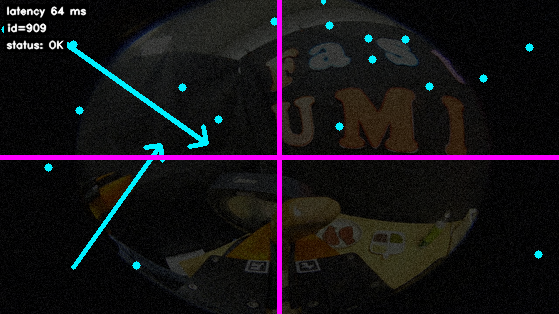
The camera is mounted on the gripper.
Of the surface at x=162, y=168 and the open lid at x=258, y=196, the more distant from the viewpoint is the surface at x=162, y=168.
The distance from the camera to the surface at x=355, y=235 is 43.3 centimeters.
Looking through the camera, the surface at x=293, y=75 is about 63.8 centimeters away.
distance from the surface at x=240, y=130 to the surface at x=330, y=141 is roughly 67.8 centimeters
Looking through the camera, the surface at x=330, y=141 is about 63.8 centimeters away.
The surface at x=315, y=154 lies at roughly 71.9 centimeters from the camera.
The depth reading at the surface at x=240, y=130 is 101.2 centimeters.
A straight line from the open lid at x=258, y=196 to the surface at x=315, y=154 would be 58.4 centimeters long.
